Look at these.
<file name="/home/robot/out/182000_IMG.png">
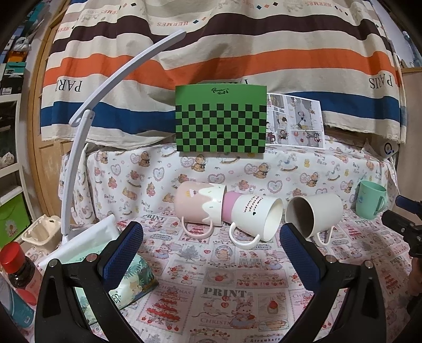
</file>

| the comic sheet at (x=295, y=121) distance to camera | 0.394m |
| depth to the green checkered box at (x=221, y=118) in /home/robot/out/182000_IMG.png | 0.285m |
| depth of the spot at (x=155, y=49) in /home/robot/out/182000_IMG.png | 0.177m |
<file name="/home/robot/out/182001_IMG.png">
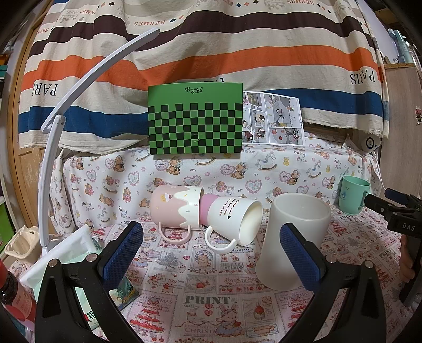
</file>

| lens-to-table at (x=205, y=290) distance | 0.169m |
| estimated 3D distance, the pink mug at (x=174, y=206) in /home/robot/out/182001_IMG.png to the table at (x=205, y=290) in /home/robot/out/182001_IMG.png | 0.147m |
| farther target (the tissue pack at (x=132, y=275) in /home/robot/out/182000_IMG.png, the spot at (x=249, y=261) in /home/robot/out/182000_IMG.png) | The spot at (x=249, y=261) in /home/robot/out/182000_IMG.png |
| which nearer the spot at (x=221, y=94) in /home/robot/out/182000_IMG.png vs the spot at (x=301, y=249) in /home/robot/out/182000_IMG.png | The spot at (x=301, y=249) in /home/robot/out/182000_IMG.png |
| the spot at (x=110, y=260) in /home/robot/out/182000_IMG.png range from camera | 0.063m |
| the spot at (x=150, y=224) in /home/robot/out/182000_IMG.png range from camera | 0.317m |
